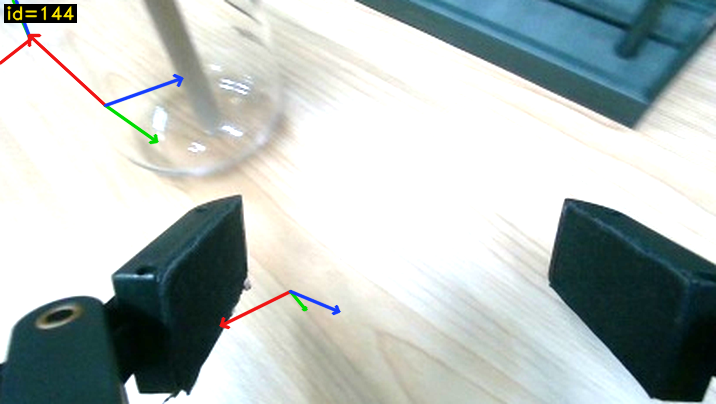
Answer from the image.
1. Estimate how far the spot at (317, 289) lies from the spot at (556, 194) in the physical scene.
9.3 cm
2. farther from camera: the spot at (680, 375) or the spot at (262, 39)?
The spot at (262, 39)
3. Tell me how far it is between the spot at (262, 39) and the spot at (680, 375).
20.6 cm
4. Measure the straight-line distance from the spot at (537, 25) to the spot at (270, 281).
15.8 cm
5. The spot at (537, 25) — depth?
16.8 cm
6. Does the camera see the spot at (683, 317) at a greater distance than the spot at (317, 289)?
No
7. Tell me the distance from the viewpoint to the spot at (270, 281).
12.6 cm
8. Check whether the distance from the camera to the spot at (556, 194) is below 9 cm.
No
